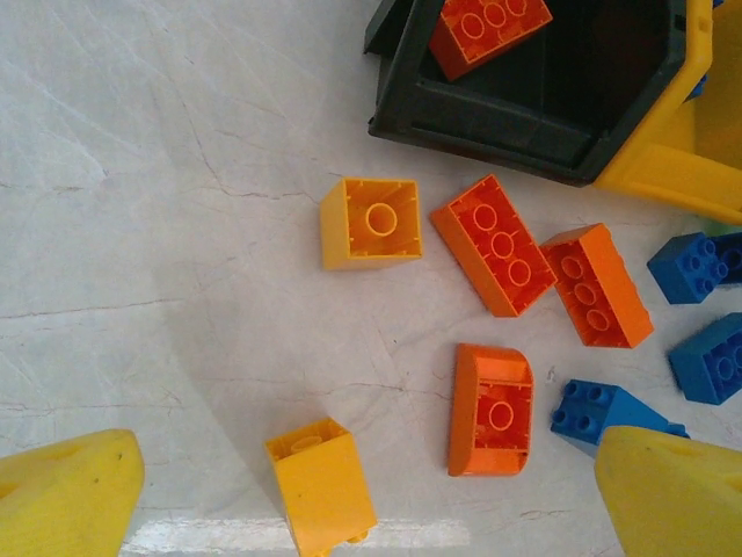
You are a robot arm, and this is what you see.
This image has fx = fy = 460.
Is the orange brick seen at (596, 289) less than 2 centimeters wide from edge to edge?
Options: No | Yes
No
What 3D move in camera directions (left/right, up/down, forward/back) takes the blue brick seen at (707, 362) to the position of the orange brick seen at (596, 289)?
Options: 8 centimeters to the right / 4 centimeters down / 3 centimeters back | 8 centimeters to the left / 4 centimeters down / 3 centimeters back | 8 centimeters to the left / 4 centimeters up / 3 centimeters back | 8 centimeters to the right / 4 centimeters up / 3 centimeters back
8 centimeters to the left / 4 centimeters up / 3 centimeters back
